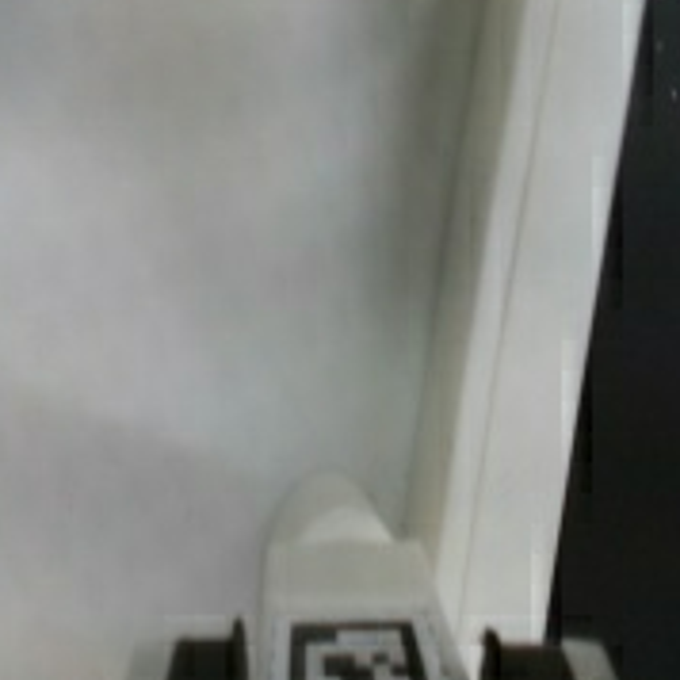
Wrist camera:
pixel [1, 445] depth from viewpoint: 141 millimetres
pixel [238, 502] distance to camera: 152 millimetres
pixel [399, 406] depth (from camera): 160 millimetres
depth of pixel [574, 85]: 139 millimetres
